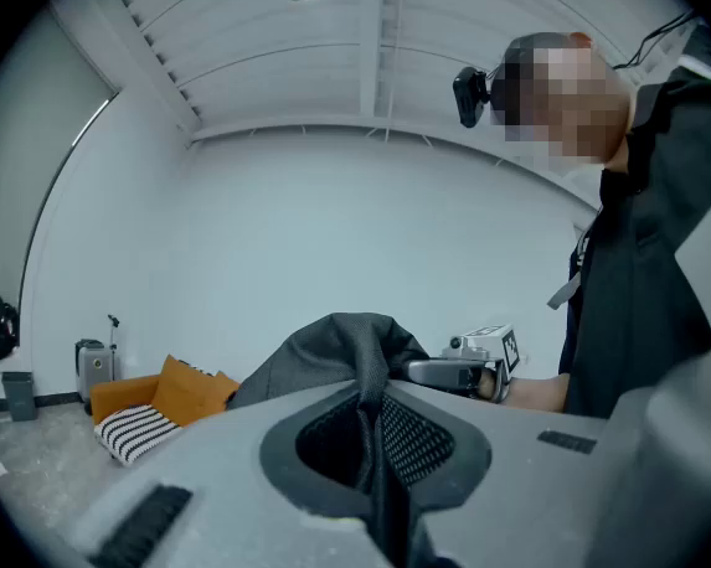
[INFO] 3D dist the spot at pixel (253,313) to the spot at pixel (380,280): 75.6 cm
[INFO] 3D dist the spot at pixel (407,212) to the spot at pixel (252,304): 109.0 cm
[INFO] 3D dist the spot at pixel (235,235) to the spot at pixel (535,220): 220.1 cm
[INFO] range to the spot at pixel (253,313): 102.6 cm
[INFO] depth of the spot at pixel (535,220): 106.2 cm
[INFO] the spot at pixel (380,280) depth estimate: 102.8 cm
